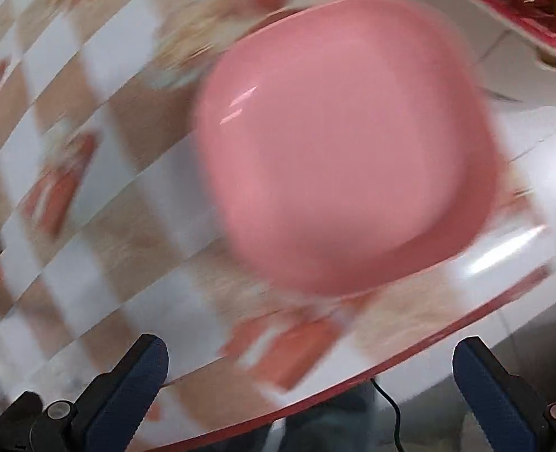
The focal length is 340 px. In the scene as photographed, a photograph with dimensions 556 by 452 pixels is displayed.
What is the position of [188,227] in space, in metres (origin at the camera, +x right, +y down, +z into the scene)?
(-0.056, 0.001, 0.213)

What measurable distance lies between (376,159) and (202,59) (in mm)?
118

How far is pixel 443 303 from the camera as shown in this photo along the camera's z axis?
0.554ft

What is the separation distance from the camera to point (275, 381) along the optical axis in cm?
21.1

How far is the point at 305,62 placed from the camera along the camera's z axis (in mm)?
167

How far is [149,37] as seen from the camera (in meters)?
0.20

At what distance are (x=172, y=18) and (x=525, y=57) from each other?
450 millimetres

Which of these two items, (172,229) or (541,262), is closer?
(541,262)

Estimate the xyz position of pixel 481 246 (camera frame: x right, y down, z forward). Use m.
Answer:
(0.106, 0.010, 0.159)

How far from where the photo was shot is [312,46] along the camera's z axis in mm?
164

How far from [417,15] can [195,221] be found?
170 mm

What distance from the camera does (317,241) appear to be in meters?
0.18

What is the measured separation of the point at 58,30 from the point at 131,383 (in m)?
0.28

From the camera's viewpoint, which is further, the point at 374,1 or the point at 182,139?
the point at 182,139

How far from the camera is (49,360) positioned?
272 millimetres

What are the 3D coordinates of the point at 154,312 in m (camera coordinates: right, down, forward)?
(-0.089, 0.060, 0.232)

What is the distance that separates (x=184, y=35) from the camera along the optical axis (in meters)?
0.19

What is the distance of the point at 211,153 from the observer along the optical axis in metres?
0.17

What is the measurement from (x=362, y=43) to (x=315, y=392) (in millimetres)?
205

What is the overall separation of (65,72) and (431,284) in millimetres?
296
